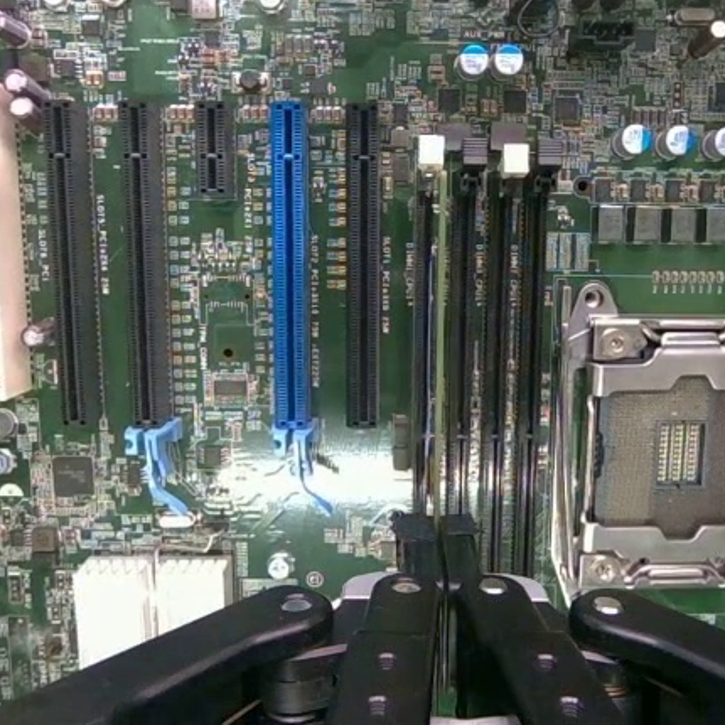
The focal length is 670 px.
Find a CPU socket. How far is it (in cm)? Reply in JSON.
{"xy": [682, 484], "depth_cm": 20.2}
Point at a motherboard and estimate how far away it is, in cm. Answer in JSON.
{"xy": [280, 253], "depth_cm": 18.5}
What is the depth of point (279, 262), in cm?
18.5
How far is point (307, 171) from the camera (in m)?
0.189
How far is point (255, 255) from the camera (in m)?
0.192
